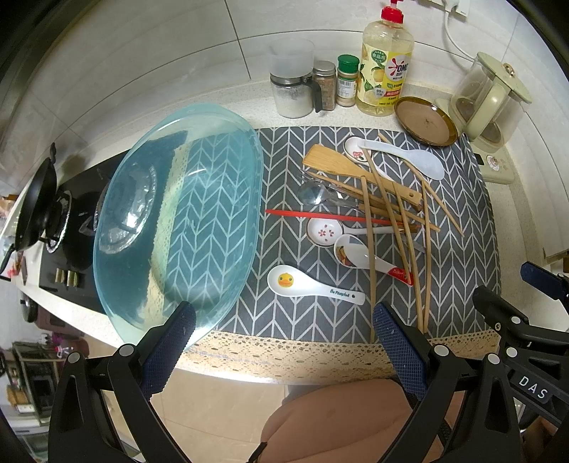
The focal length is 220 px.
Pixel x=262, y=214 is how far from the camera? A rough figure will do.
13 inches
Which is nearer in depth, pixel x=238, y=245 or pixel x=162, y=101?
pixel x=238, y=245
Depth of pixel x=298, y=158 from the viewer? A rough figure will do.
14 inches
